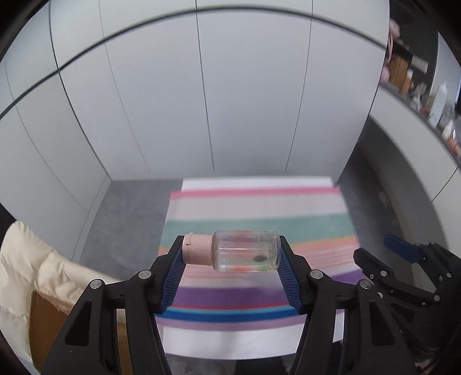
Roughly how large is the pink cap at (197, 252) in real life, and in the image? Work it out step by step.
Actual size ≈ 1.9 cm
Edge pixels: (197, 234), (197, 264)
Size in pixels = 264 − 234 = 30 px
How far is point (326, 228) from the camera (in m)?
0.46
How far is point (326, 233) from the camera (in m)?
0.45
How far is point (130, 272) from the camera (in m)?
0.81
